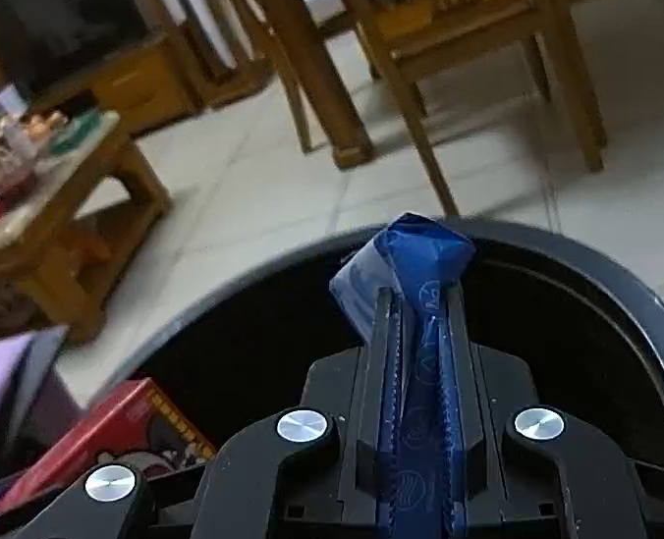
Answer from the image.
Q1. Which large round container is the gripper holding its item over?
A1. a black open bin

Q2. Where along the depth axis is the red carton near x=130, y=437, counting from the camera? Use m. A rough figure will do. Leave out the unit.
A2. 0.2

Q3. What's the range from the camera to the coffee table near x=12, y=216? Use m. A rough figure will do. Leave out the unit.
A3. 1.8

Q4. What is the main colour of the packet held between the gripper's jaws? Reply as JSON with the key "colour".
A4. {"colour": "blue"}

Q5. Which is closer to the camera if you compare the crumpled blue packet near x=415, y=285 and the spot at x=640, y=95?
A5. crumpled blue packet near x=415, y=285

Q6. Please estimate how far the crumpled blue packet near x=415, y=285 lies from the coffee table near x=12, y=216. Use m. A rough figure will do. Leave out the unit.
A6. 2.0

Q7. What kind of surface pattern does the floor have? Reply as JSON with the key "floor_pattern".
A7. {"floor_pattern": "square tiles with grout lines"}

